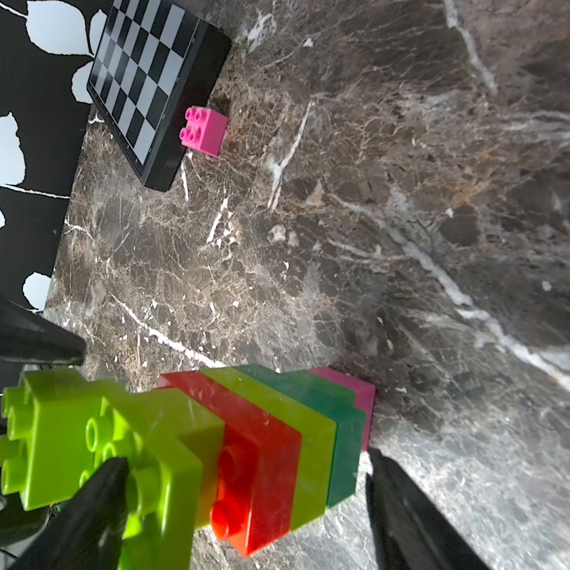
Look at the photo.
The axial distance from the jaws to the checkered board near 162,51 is 0.33m.
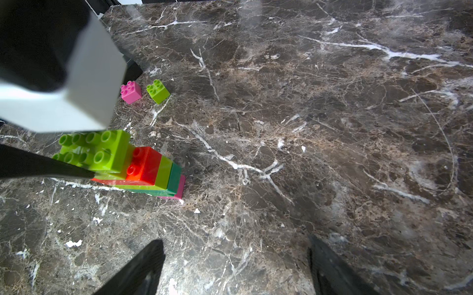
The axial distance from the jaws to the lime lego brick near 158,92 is 0.26m.
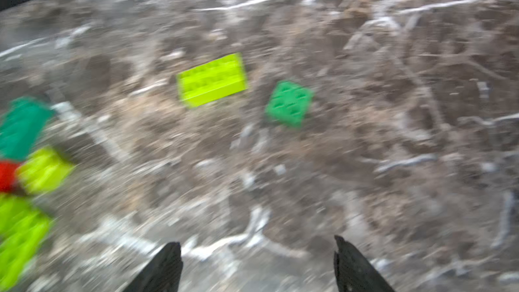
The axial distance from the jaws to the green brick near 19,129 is 0.16m.
